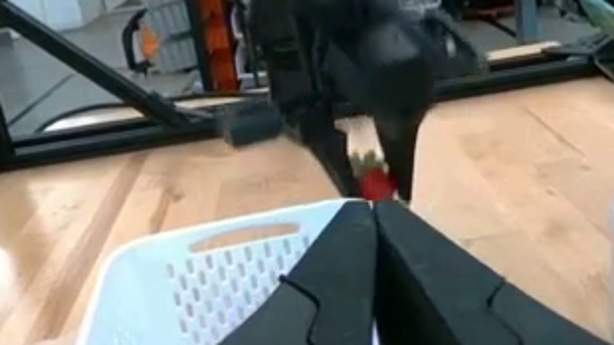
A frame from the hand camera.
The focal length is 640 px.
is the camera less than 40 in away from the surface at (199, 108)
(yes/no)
yes

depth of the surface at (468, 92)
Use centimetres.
~73.5 cm

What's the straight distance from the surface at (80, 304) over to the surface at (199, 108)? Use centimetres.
~36.1 cm

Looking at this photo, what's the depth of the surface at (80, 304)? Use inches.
~18.1 in

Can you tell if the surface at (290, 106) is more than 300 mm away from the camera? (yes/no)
yes

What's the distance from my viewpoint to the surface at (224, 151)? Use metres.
~0.693 m

